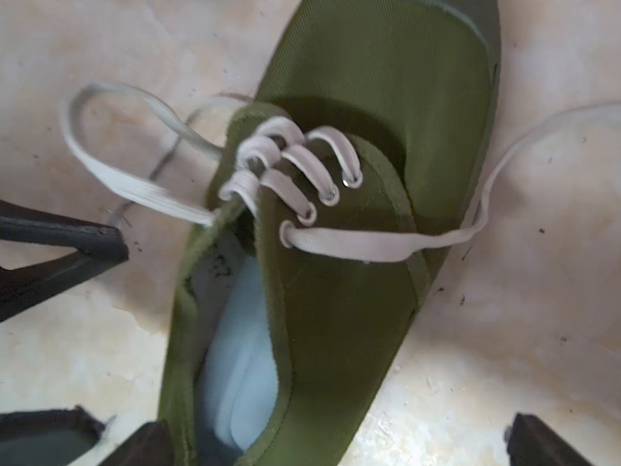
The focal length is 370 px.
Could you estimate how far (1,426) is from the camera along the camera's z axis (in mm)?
105

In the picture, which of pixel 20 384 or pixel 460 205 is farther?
pixel 20 384

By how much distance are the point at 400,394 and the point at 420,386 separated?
10 millimetres

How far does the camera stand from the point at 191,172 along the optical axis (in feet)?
0.755

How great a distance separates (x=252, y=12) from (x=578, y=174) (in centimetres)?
19.3

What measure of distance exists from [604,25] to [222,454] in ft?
0.800

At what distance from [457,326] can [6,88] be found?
1.138 feet

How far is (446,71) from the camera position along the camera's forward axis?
144 millimetres

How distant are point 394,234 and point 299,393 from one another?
0.063 m

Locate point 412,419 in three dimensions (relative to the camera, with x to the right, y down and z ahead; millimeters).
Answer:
(50, 83, 174)

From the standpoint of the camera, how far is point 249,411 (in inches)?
6.30

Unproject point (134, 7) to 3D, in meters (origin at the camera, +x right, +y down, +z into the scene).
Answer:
(-0.114, -0.138, 0.256)

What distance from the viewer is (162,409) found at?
6.28 inches

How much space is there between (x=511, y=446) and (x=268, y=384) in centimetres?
9.5

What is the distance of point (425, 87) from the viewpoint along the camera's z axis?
14.8 cm

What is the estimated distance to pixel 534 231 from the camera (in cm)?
16.3

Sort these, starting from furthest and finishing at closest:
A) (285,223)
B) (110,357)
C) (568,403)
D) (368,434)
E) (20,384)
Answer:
(20,384) > (110,357) > (368,434) > (568,403) > (285,223)

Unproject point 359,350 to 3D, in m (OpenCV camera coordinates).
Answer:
(0.019, 0.041, 0.139)

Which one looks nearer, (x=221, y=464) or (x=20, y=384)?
(x=221, y=464)

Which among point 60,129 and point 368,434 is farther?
point 60,129

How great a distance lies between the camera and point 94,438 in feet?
0.384

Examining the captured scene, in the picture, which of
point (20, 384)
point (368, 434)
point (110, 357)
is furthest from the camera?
point (20, 384)

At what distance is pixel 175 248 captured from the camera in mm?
230
